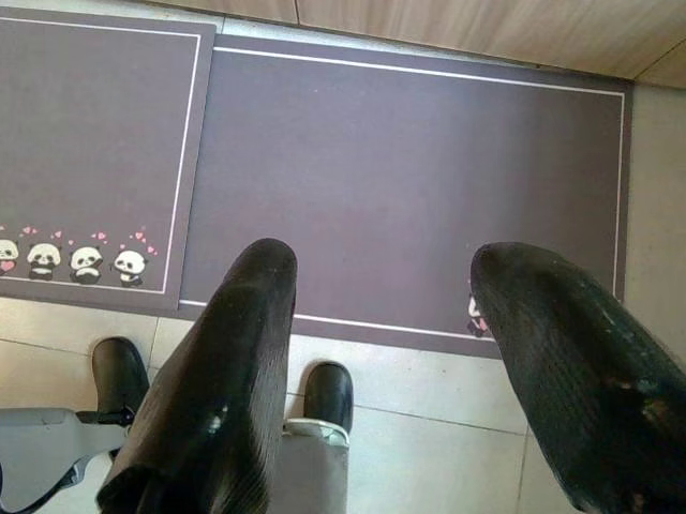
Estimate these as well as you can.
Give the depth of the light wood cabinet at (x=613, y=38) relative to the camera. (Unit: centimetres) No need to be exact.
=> 56
